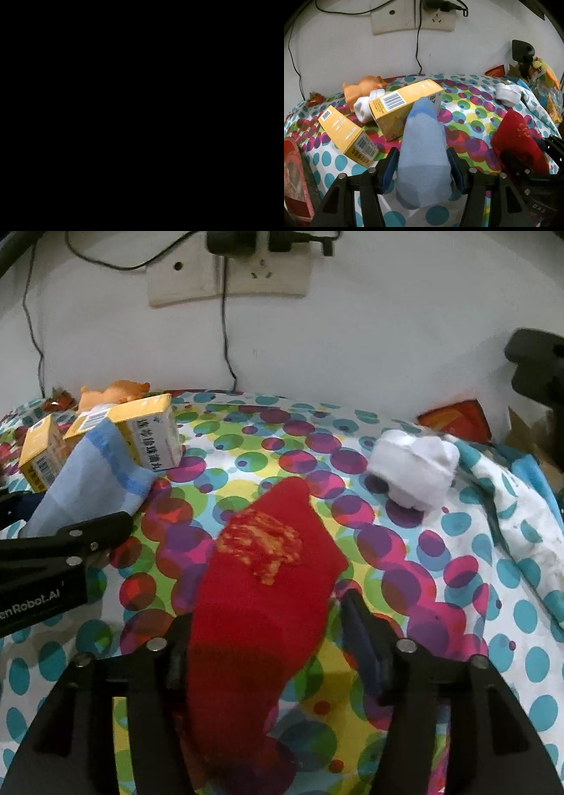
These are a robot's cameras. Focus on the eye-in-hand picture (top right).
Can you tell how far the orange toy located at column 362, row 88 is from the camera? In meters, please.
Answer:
~0.155 m.
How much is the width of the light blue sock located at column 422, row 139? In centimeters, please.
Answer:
~4.0 cm.
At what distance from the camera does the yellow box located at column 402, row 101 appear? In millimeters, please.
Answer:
~111 mm.
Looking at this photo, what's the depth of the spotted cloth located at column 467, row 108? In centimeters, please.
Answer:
~17.7 cm.
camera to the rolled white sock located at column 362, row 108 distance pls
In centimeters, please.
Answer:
~12.4 cm.
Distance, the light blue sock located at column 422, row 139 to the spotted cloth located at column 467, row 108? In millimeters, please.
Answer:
~129 mm.
